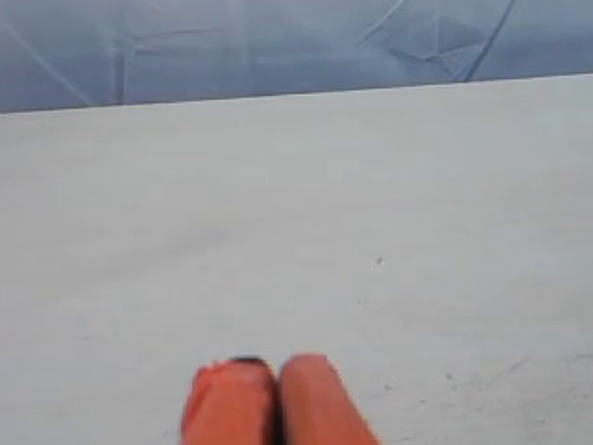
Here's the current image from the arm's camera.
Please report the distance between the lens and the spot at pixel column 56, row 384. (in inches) 16.6 inches.
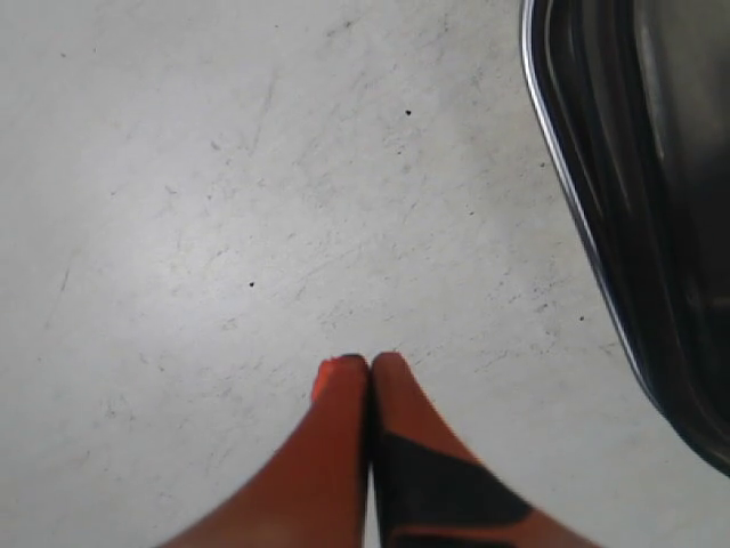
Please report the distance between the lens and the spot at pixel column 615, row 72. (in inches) 6.6 inches.
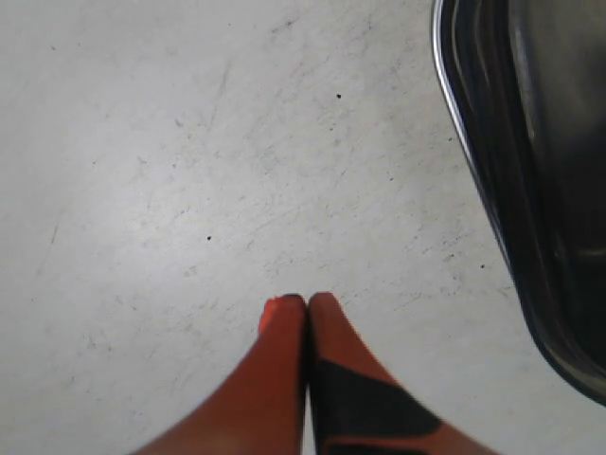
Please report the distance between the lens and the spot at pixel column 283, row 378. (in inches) 3.1 inches.
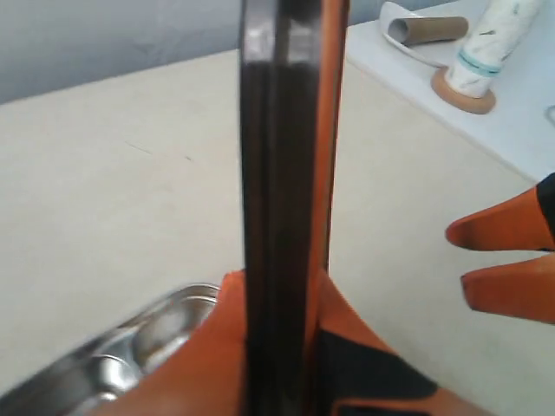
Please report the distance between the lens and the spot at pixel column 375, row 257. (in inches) 19.7 inches.
